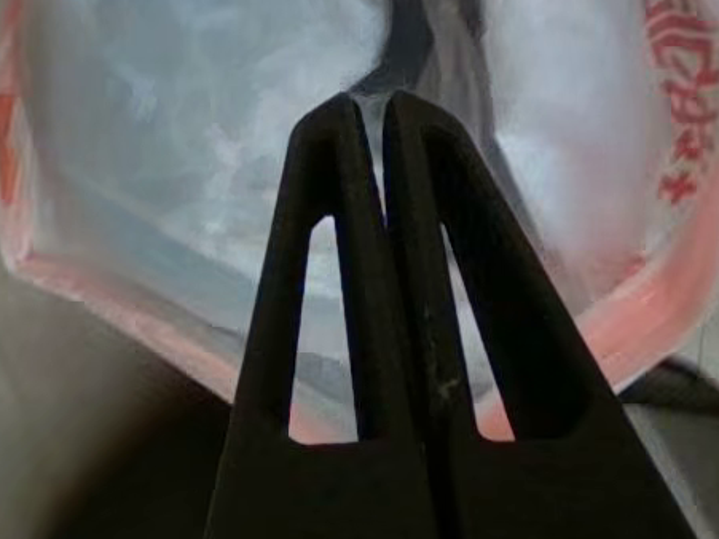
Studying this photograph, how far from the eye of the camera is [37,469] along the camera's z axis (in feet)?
2.44

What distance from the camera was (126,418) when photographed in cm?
75.4

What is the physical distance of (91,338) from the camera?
2.301ft

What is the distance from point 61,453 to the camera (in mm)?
745

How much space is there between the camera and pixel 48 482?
2.473 ft

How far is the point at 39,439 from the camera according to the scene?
72.6cm

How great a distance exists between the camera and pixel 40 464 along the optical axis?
0.74 meters
